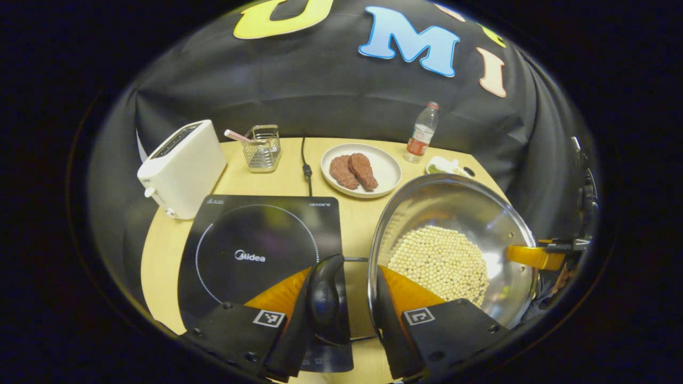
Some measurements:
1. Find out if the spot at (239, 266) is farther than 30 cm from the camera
no
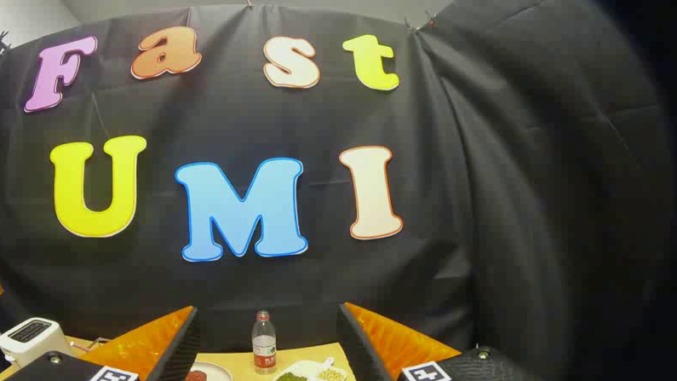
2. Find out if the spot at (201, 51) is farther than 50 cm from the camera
yes
